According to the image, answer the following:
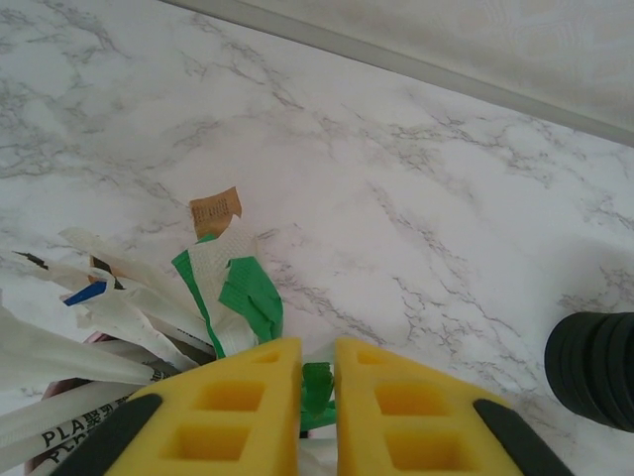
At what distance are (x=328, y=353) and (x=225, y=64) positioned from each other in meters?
0.258

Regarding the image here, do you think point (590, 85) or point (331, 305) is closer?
point (331, 305)

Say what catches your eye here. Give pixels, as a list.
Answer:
- green sachet [240, 290]

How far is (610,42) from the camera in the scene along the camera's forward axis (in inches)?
11.86

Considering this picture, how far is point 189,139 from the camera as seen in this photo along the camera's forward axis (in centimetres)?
31.9

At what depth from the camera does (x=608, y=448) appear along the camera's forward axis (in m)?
0.328

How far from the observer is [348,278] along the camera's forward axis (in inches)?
12.59

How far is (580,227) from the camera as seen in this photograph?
35.8 cm

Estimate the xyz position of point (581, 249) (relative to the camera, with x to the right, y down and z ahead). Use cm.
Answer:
(24.5, 1.2, 35.4)

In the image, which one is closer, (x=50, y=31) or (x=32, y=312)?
(x=32, y=312)

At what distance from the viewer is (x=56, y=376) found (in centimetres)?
12.8

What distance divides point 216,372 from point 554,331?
1.159 ft

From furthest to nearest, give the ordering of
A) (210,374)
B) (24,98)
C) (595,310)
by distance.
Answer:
(595,310), (24,98), (210,374)

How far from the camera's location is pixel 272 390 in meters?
0.066

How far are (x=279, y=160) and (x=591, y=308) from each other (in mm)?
309

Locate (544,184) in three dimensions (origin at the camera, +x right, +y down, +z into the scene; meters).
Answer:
(0.214, -0.048, 0.359)

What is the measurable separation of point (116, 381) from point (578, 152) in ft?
1.379

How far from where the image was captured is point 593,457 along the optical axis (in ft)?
1.068
